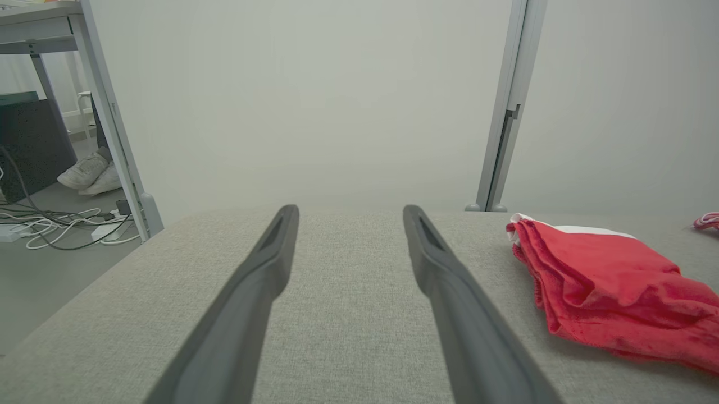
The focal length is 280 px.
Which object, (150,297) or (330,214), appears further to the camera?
(330,214)

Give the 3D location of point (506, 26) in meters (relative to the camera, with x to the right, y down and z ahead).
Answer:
(0.316, -0.359, 0.572)

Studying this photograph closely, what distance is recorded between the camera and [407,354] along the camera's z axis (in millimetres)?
220

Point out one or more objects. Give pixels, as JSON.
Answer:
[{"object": "floor", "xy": [45, 280]}]

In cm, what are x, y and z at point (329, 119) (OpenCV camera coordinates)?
(-7.3, -18.9, 69.7)

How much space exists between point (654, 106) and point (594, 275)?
2.259ft

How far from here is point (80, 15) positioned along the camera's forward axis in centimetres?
66.0

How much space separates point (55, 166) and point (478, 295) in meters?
2.286

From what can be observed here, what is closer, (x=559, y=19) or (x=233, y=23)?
(x=559, y=19)

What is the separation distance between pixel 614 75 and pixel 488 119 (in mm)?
280

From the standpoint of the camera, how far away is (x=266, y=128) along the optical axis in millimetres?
723

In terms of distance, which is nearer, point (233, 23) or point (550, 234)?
point (550, 234)

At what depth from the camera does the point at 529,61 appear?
59.7 cm

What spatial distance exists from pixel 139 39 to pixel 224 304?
881 millimetres

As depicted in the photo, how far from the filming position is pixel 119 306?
27.8 cm

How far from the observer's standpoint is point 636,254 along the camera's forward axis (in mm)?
255

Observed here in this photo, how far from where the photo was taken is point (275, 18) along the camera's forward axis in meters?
0.610

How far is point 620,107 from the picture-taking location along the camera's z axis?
0.615 metres
